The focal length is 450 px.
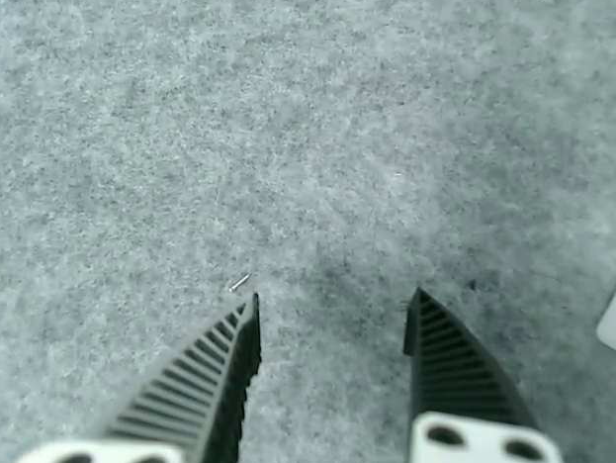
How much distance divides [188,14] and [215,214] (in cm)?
9.4

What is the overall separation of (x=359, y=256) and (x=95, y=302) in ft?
0.342

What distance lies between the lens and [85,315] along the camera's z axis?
17.4 cm

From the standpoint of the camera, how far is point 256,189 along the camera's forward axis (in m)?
0.179

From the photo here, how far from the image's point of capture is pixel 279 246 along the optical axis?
173mm

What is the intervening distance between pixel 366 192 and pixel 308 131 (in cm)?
3.5

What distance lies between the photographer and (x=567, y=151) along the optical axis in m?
0.172

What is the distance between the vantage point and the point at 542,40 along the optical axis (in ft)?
0.602

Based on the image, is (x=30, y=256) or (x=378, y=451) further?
(x=30, y=256)

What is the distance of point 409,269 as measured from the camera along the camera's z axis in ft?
0.549

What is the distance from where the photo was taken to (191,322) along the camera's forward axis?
0.557ft

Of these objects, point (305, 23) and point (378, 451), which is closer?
point (378, 451)

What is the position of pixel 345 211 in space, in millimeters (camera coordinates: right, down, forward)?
(15, -8, 174)

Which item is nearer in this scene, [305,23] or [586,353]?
[586,353]

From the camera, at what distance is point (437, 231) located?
6.68 inches

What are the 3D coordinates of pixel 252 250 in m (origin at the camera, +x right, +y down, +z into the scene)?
(-0.022, 0.008, 0.174)

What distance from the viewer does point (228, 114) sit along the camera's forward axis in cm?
18.8

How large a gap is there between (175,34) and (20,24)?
3.00 inches

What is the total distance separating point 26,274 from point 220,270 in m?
0.079

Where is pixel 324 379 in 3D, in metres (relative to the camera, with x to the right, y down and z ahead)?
(0.006, 0.053, 0.161)

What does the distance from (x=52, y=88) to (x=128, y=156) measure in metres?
0.050
